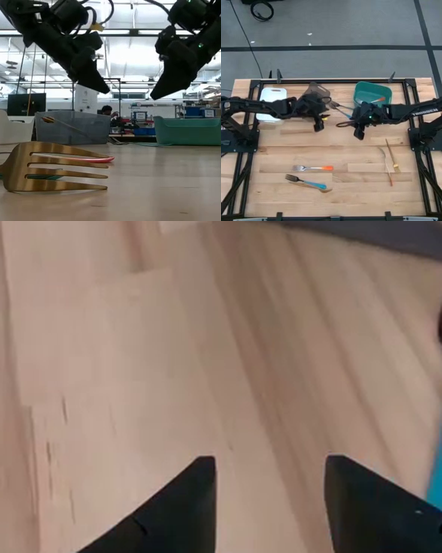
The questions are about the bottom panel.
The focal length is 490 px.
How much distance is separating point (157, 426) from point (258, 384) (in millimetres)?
54

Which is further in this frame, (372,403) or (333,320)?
(333,320)

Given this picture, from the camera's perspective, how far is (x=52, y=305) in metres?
0.271

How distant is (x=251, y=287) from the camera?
0.885ft

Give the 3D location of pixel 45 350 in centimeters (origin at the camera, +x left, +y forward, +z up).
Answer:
(9.3, 25.8, 1.9)

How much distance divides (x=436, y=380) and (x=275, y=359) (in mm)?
81

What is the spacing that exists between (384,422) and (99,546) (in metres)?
0.189

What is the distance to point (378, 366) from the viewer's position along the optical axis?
0.243 meters

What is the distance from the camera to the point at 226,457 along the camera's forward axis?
0.225m

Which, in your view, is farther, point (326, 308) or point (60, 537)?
point (326, 308)

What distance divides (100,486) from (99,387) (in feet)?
0.168

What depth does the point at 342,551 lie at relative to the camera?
0.311 feet

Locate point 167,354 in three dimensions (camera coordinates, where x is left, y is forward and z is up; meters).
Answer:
(0.027, 0.253, 0.017)

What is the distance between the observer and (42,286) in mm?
278

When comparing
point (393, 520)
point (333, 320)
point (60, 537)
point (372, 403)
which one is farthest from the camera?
point (333, 320)

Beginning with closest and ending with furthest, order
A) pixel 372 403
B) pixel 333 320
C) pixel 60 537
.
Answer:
1. pixel 60 537
2. pixel 372 403
3. pixel 333 320

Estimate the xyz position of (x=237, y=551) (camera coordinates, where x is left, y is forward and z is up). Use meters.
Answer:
(-0.007, 0.206, -0.070)

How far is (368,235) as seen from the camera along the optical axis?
0.270 m

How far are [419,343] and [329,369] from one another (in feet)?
0.165

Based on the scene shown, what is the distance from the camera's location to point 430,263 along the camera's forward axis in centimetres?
27.0

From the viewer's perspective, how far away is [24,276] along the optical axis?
281mm

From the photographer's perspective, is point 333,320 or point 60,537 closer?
point 60,537

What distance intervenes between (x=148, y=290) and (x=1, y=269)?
0.296 feet
